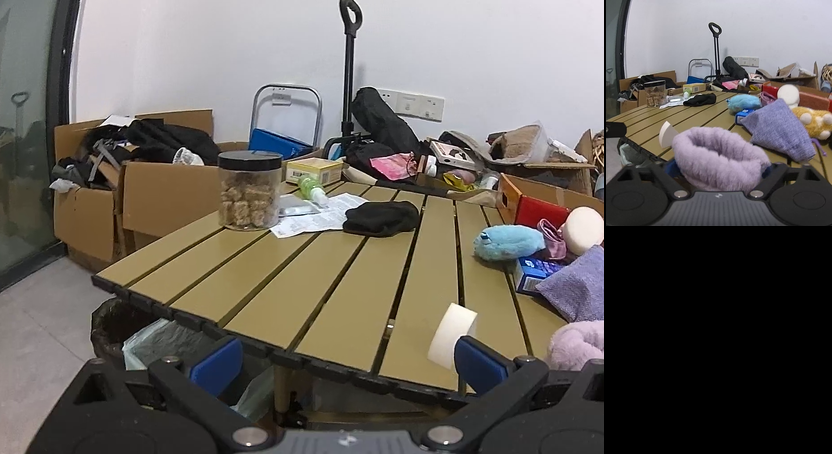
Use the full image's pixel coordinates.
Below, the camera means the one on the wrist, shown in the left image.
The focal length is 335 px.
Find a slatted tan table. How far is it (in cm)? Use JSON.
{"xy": [307, 279], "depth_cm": 31.3}
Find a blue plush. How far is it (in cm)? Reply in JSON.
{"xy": [508, 243], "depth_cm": 34.5}
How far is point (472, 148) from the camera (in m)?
0.806
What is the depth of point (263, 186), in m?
0.404
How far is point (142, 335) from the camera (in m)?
0.418
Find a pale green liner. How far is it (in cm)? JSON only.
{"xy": [173, 346], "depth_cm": 46.7}
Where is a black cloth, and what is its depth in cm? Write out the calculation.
Position in the image: (381, 219)
Endpoints: (346, 220), (420, 218)
Size in pixels = √((420 − 346)² + (220 − 218)²) = 74 px
Real size ≈ 10.4 cm
Depth = focal length × real size / size in pixels = 335 × 10.4 / 74 = 47.1 cm
